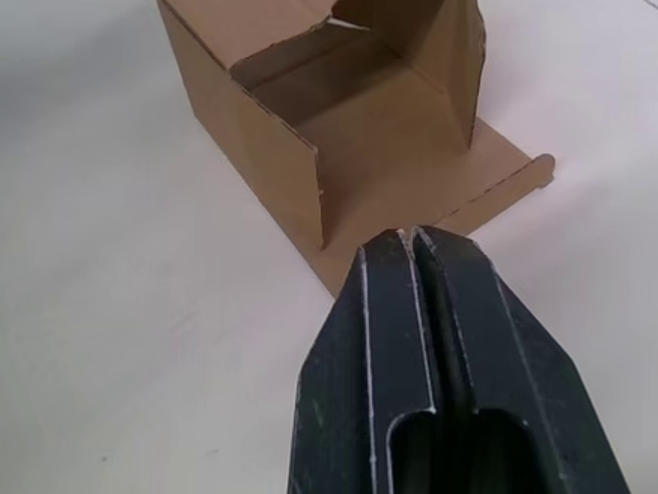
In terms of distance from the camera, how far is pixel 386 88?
282mm

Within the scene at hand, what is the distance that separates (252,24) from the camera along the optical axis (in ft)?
0.713

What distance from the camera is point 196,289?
0.234 meters

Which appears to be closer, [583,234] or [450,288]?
[450,288]

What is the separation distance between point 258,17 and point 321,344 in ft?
0.596

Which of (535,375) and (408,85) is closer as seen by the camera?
(535,375)

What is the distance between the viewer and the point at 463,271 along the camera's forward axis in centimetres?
7.5

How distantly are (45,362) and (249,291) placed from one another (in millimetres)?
78

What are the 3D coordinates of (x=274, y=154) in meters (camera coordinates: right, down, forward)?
(-0.020, -0.034, 0.217)

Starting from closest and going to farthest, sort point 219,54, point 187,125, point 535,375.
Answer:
1. point 535,375
2. point 219,54
3. point 187,125

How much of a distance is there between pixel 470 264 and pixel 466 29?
187mm

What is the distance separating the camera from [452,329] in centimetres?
6.7

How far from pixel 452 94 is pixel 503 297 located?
21.2cm

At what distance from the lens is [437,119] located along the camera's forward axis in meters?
0.267

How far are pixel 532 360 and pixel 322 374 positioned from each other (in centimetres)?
2.3

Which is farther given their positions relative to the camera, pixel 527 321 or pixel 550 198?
pixel 550 198

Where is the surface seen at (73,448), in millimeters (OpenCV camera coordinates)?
(-86, 68, 205)

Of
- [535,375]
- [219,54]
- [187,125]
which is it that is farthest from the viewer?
[187,125]

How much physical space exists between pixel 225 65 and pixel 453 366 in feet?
0.558

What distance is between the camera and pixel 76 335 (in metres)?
0.229

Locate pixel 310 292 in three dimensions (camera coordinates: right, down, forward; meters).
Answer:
(-0.007, 0.017, 0.228)

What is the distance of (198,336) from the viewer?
0.222m

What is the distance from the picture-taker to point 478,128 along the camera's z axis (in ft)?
0.864
